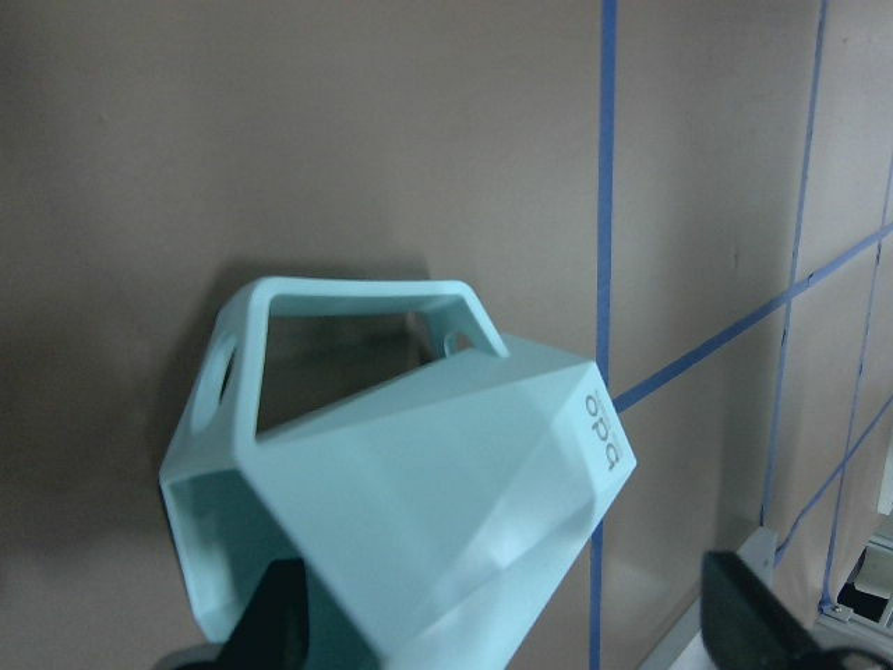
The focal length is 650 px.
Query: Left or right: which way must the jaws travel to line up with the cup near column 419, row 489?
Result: left
